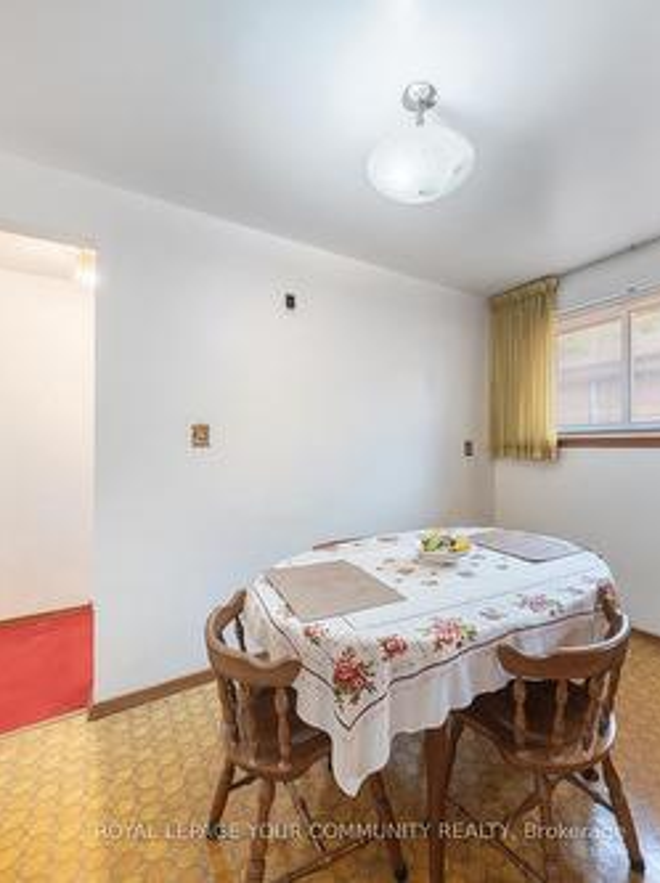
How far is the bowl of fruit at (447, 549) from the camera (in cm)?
177.8
